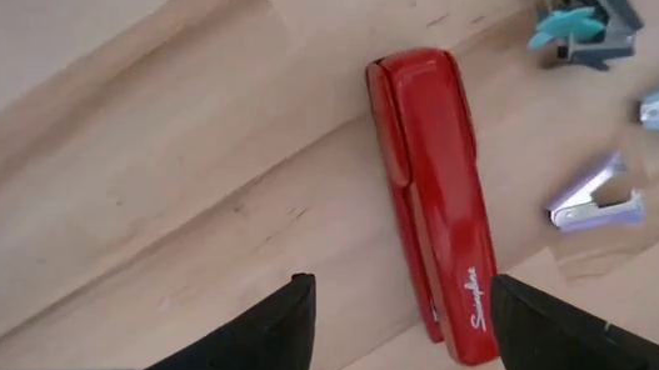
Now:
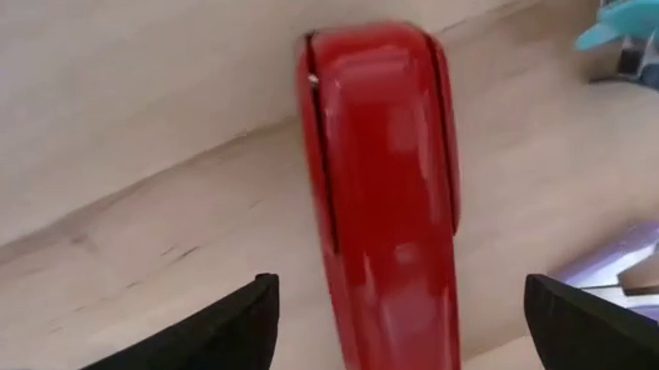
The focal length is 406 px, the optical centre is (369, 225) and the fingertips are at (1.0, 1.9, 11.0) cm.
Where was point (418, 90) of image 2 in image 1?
[446, 85]
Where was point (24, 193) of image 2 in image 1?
[208, 180]
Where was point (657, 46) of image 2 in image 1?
[576, 40]
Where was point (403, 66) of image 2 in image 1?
[436, 71]
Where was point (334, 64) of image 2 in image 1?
[398, 74]
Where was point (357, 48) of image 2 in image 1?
[410, 65]
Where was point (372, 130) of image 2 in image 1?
[423, 112]
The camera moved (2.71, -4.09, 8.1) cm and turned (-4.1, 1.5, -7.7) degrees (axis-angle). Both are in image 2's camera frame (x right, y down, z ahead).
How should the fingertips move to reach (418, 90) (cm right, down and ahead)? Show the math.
Match in image 1: (446, 85)
Lens distortion: small
Corrected for the turn = (446, 85) rotated by (4.1, -1.5, 7.7) degrees = (457, 64)
Disparity in x = 457 − 418 = 39 px
Pixels from centre = 457 − 369 = 88 px
Depth = (focal length × move right − pixels from centre × move ahead) / disparity = (406 × 2.71 − 88 × 8.1) / 39 = (1100.26 − 712.8) / 39 = 387.46 / 39 = 9.9 cm
Right of the camera = (x − centre x) × depth / focal length = (418 − 369) × 9.9 / 406 = 1.2 cm
Down from the camera = (y − centre y) × depth / focal length = (90 − 225) × 9.9 / 406 = -3.3 cm
From the fingertips = (right, down, depth) − fingertips = (1.2, -3.3, 9.9) − (1.0, 1.9, 11.0) = (0.2, -5.2, -1.1) cm
Would closing now pinch that exact spot? no
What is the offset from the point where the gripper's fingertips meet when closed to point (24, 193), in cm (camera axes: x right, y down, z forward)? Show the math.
Match in image 1: (208, 180)
Lens distortion: small
Corrected for the turn = (208, 180) rotated by (4.1, -1.5, 7.7) degrees = (203, 127)
Disparity in x = 203 − 24 = 179 px
Pixels from centre = 203 − 369 = -166 px
Depth = (focal length × move right − pixels from centre × move ahead) / disparity = (406 × 2.71 − (-166) × 8.1) / 179 = (1100.26 − (-1344.6)) / 179 = 2444.86 / 179 = 13.7 cm
Right of the camera = (x − centre x) × depth / focal length = (24 − 369) × 13.7 / 406 = -11.6 cm
Down from the camera = (y − centre y) × depth / focal length = (193 − 225) × 13.7 / 406 = -1.1 cm
From the fingertips = (right, down, depth) − fingertips = (-11.6, -1.1, 13.7) − (1.0, 1.9, 11.0) = (-12.6, -3.0, 2.7) cm
Would closing now pinch that exact spot? no
